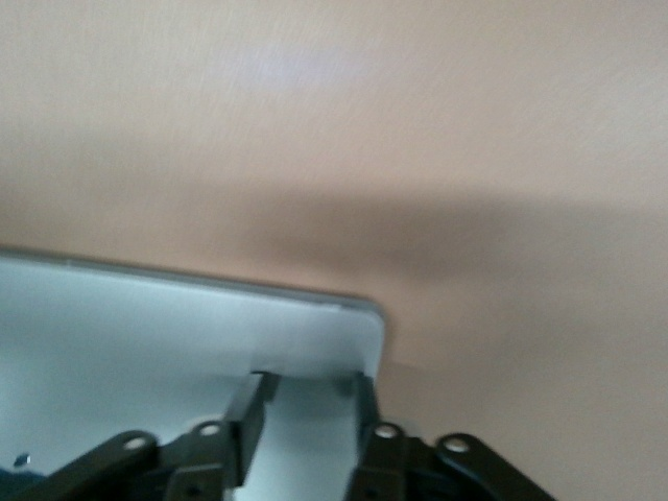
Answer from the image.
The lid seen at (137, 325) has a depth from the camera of 161 mm.
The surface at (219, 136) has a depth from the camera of 150 mm.
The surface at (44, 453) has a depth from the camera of 179 mm.
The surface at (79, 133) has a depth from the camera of 150 mm.
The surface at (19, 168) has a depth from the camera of 154 mm.
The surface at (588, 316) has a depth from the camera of 167 mm.
